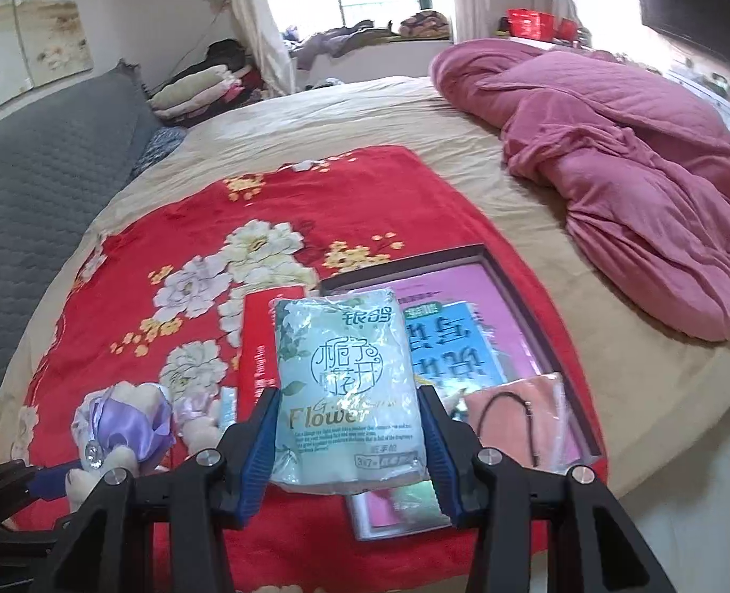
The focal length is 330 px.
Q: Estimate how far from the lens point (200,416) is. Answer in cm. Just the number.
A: 29.5
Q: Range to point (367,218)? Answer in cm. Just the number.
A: 54.5
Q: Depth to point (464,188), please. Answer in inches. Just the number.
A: 23.6
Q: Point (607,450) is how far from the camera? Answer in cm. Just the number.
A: 23.9
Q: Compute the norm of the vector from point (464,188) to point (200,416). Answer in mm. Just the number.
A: 586
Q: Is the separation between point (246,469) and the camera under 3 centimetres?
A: nope
